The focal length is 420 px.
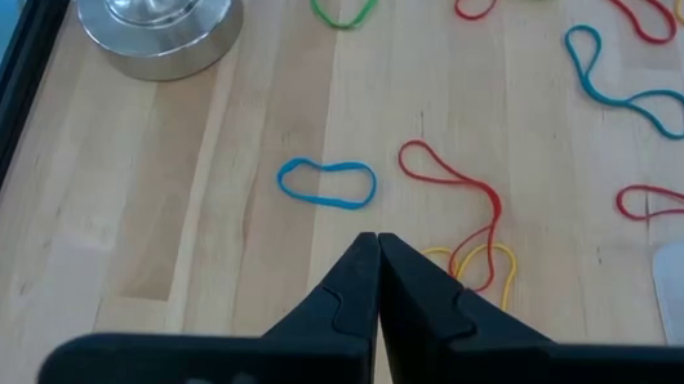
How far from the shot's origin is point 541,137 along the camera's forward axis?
1.061ft

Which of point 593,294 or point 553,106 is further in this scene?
point 553,106

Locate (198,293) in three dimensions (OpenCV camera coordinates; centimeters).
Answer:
(-9.8, 6.9, 28.2)

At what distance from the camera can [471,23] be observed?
0.35m

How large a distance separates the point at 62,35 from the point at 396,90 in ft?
0.94

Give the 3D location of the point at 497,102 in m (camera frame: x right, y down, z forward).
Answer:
(0.122, -0.071, 0.332)

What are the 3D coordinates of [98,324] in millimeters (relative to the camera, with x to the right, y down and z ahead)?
(-163, 89, 273)

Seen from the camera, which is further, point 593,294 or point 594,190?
point 594,190

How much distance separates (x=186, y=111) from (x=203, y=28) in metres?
0.06

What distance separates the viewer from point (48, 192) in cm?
30.0

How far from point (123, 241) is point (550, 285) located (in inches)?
11.74

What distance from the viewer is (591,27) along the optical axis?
353mm

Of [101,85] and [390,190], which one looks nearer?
[390,190]

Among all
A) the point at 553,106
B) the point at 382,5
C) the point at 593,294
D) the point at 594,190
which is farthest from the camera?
the point at 382,5

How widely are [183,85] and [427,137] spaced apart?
198 millimetres

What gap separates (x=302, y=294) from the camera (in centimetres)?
28.3

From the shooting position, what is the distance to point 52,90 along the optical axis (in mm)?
326

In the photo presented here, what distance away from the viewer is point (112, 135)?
0.32 metres

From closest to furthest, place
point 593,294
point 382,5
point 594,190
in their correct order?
point 593,294
point 594,190
point 382,5

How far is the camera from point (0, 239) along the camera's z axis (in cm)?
28.8

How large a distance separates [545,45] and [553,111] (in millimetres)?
62

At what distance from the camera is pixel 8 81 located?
31.4cm

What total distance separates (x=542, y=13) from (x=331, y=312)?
1.252ft
